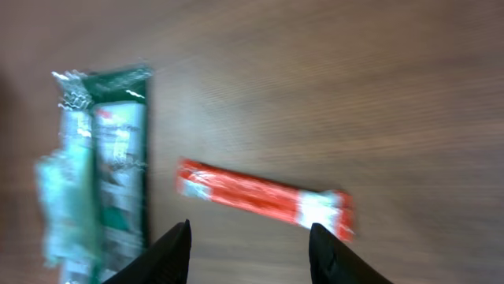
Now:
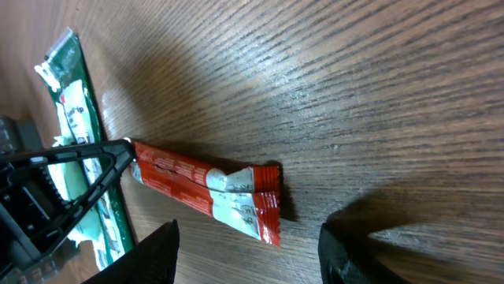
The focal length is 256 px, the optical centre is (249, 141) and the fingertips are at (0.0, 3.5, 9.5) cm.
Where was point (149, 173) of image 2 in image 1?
[226, 192]
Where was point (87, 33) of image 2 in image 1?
[170, 72]
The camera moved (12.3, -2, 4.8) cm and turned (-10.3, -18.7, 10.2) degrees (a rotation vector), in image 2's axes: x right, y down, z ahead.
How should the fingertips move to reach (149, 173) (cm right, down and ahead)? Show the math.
Match in image 1: (226, 192)
Lens distortion: small
Corrected for the turn = (226, 192) rotated by (10.3, 18.7, -10.2) degrees = (316, 142)
Disparity in x = 316 − 149 = 167 px
Pixels from centre = 316 − 249 = 67 px
Depth = (focal length × move right − pixels from centre × move ahead) ÷ disparity = (256 × 12.3 − 67 × 4.8) ÷ 167 = (3148.8 − 321.6) ÷ 167 = 2827.2 ÷ 167 = 16.9 cm
Right of the camera = (x − centre x) × depth ÷ focal length = (149 − 249) × 16.9 ÷ 256 = -6.6 cm
Down from the camera = (y − centre y) × depth ÷ focal length = (173 − 141) × 16.9 ÷ 256 = 2.1 cm
Offset = (right, down, depth) − fingertips = (-6.6, 2.1, 16.9) − (0.0, 3.5, 9.5) = (-6.6, -1.4, 7.4) cm
Between the fingers? no
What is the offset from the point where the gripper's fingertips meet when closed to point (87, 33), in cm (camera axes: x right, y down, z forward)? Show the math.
Match in image 1: (170, 72)
Lens distortion: small
Corrected for the turn = (170, 72) rotated by (10.3, 18.7, -10.2) degrees = (239, 33)
Disparity in x = 239 − 87 = 152 px
Pixels from centre = 239 − 249 = -10 px
Depth = (focal length × move right − pixels from centre × move ahead) ÷ disparity = (256 × 12.3 − (-10) × 4.8) ÷ 152 = (3148.8 − (-48)) ÷ 152 = 3196.8 ÷ 152 = 21.0 cm
Right of the camera ≈ -13.5 cm
Down from the camera ≈ -9.0 cm
Offset = (right, down, depth) − fingertips = (-13.5, -9.0, 21.0) − (0.0, 3.5, 9.5) = (-13.5, -12.5, 11.5) cm
Between the fingers? no
